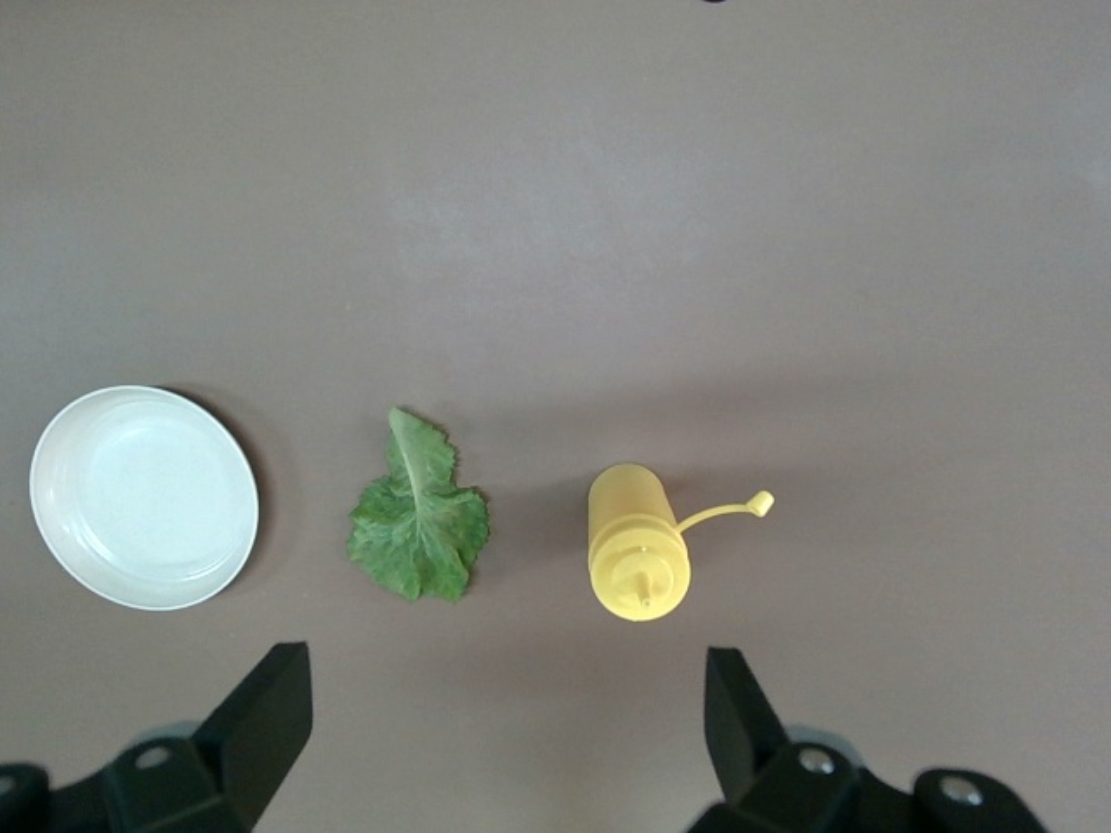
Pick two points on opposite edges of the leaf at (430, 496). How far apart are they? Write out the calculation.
True size ≈ 14.1 cm
Edges: (394, 590), (451, 444)
Size in the image = √((451 - 394)² + (590 - 444)²) = 157 px
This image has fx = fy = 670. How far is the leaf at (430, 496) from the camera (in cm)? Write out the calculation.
Depth = focal length × true size / size in the image = 670 × 14.1 / 157 = 60.2 cm
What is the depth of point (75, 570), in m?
0.586
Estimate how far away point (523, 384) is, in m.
0.560
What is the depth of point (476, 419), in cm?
56.7
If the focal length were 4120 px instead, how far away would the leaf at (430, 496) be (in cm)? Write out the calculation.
Depth = focal length × true size / size in the image = 4120 × 14.1 / 157 = 370.0 cm
